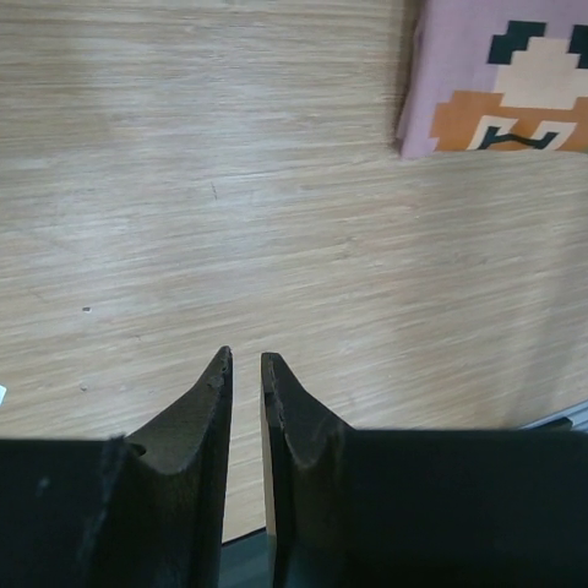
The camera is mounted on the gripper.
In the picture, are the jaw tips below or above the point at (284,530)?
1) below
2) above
2)

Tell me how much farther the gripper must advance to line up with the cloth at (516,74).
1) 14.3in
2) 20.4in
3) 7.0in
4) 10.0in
3)

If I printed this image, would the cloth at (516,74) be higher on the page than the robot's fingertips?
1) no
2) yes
2)

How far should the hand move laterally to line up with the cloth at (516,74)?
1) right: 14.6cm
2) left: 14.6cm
1)

